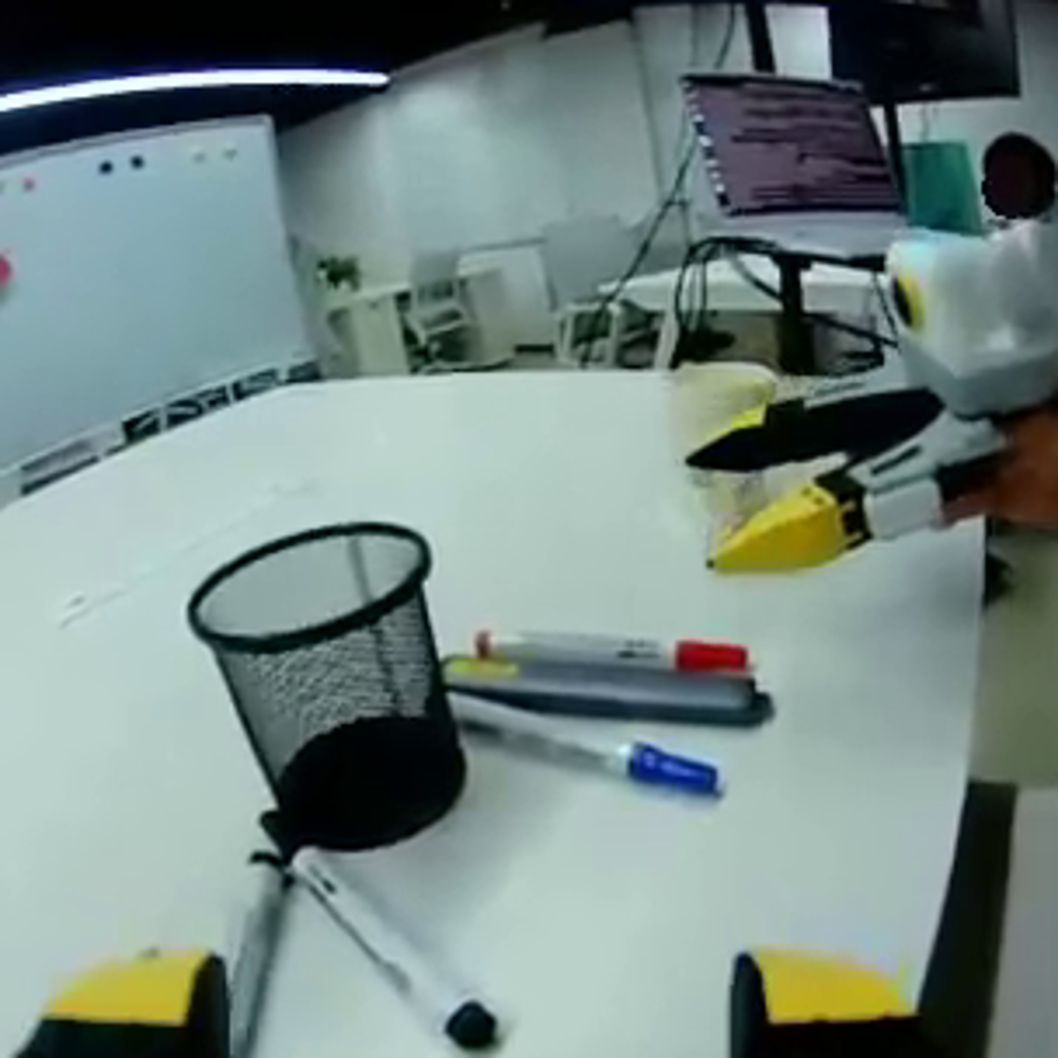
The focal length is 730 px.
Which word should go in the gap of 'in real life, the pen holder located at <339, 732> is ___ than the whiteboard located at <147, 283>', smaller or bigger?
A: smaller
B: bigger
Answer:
A
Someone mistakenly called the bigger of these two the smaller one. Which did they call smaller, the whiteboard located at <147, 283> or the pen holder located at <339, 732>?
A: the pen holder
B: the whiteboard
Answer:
B
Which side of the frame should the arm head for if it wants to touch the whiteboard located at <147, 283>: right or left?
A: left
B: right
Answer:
A
